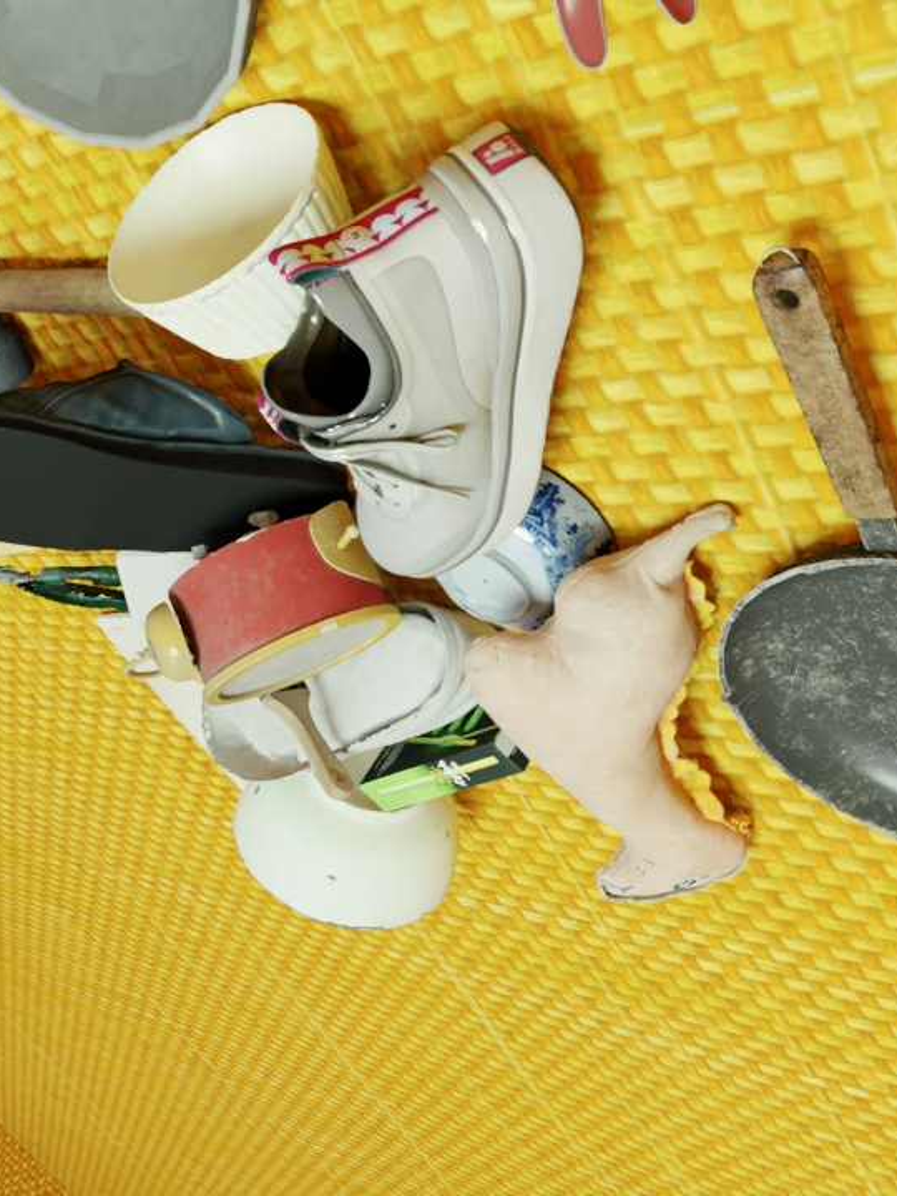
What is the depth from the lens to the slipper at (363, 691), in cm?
94.6
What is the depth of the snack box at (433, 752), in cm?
91.0
